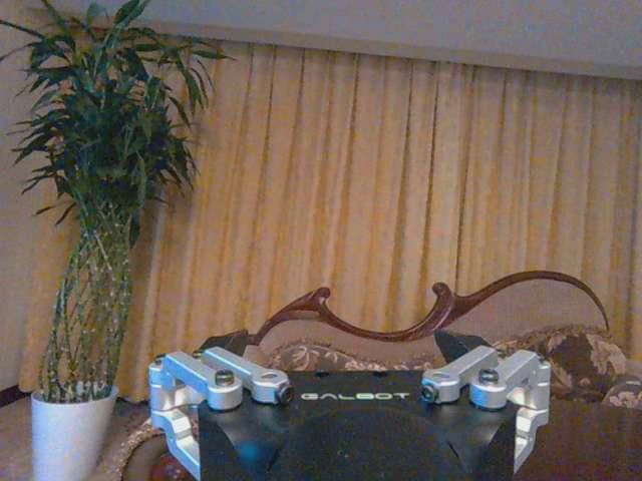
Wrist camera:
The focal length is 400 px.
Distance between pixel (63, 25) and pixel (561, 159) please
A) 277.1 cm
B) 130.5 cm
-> A)
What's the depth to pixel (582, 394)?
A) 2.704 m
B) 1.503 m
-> B)
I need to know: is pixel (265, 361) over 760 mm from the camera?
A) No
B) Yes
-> B)
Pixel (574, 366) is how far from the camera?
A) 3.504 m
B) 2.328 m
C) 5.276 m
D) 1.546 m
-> D)
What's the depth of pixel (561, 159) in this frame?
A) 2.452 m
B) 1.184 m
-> A)
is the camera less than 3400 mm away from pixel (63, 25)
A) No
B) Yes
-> B)
